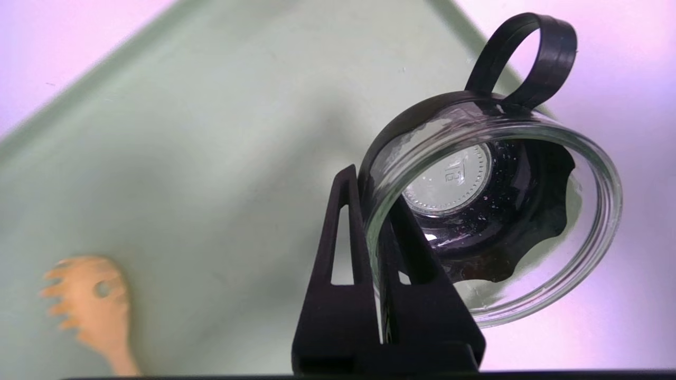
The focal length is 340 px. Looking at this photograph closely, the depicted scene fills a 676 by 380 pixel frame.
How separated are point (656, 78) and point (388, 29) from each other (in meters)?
0.182

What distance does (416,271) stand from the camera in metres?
0.077

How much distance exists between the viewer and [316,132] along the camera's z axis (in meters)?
0.219

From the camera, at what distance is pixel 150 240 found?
214mm

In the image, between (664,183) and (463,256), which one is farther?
(664,183)

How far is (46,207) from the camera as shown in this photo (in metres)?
0.213

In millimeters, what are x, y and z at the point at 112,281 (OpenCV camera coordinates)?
(-135, 53, 203)

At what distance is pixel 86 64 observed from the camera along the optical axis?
220 millimetres

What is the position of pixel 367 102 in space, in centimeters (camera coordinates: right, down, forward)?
(2.0, -5.8, 22.1)

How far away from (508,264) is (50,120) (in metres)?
0.269

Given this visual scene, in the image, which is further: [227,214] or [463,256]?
[227,214]

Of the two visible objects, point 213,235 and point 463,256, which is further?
point 213,235

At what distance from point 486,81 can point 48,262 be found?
0.868 ft

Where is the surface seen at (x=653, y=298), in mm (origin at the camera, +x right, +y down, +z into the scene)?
(206, 69, 219)

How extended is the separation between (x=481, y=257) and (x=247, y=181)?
0.145 metres

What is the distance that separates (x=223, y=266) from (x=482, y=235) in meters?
0.156

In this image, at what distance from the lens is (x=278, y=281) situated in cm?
21.5

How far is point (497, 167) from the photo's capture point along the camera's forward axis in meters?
0.127

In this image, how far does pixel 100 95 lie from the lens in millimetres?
217

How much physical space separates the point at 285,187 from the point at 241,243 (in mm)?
45

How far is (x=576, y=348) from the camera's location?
0.713 feet
